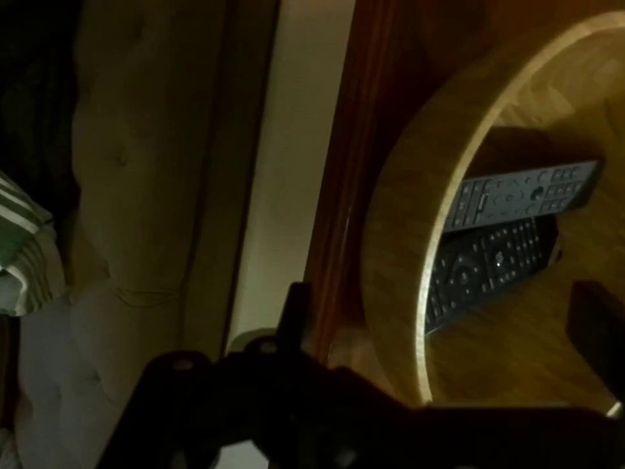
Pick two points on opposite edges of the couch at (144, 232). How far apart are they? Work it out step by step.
Real size ≈ 25.8 cm
Edges: (64, 220), (239, 248)
Size in the image = √((239 - 64)² + (248 - 220)²) = 177 px
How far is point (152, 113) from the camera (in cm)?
59.4
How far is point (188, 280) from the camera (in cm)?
66.3
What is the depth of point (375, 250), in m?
0.244
